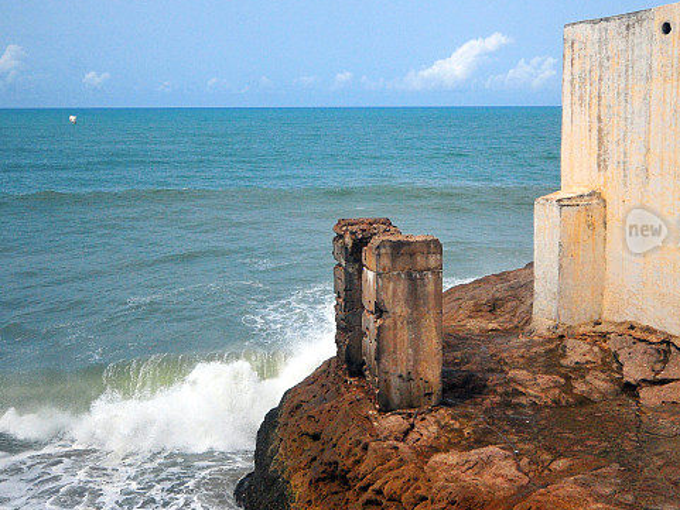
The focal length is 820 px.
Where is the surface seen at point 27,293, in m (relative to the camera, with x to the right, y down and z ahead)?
(-7.58, 0.92, 20.38)

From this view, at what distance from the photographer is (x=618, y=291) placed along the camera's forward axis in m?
11.0

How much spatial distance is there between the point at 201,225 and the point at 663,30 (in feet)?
70.5

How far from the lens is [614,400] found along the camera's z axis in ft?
30.0

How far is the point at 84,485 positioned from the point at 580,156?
26.8 ft

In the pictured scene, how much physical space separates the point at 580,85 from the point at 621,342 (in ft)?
11.8

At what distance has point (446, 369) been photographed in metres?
10.1

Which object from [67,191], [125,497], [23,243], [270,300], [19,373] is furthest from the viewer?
[67,191]

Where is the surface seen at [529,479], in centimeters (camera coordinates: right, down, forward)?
(167, 198, 726)

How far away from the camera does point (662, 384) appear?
30.8ft

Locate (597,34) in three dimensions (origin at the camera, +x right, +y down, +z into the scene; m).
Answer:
(3.48, -2.98, 10.92)

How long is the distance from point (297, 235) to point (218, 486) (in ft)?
54.6

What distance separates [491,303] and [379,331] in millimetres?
4973

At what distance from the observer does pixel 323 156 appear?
204 feet

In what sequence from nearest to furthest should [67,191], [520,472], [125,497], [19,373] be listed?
[520,472] → [125,497] → [19,373] → [67,191]

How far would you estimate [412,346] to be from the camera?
880cm

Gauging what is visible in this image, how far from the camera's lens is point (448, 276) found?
21055 mm

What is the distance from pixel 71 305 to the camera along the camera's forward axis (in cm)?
1931

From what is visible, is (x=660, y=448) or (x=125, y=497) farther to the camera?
(x=125, y=497)

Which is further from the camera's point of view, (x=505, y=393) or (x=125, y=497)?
(x=125, y=497)

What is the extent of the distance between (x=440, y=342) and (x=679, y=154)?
3.91 metres

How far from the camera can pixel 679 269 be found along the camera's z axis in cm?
1006

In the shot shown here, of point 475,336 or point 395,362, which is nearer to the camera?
point 395,362
